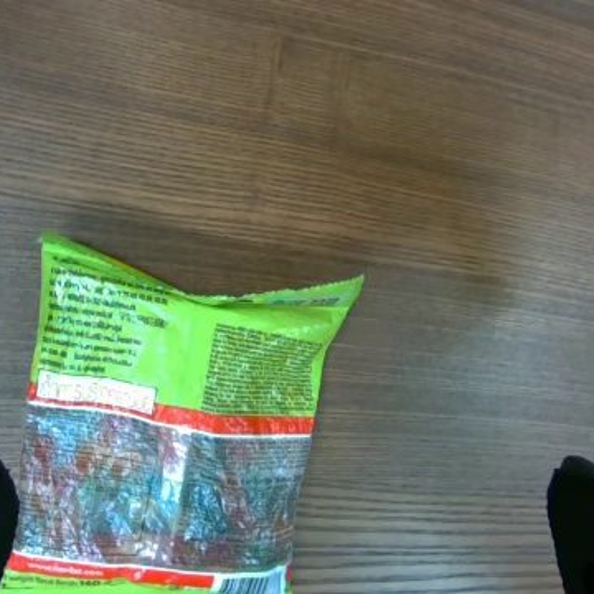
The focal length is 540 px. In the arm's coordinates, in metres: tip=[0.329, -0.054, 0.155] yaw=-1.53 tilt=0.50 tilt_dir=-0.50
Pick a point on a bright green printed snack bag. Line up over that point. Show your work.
Bright green printed snack bag: pixel (175, 373)
Spot straight below the gripper: (195, 365)
Error right in the image ≈ -0.008 m
Error up in the image ≈ -0.004 m
Image right, in the arm's axes = (cos(yaw), sin(yaw)) = (cos(-1.53), sin(-1.53)) = (0.041, -0.999)
Image up, in the arm's axes = (-sin(yaw), cos(yaw)) = (0.999, 0.041)
Move = error right × image right + error up × image up = -0.008 × (0.041, -0.999) + (-0.004) × (0.999, 0.041) = (-0.004, 0.008) m
New position = tip + move = (0.329, -0.054) + (-0.004, 0.008) = (0.325, -0.046) m
Length of the move = √((-0.004)² + 0.008²) = 0.009 m
Lined up before the move (within 0.02 m)? 0.009 < 0.02, so yes
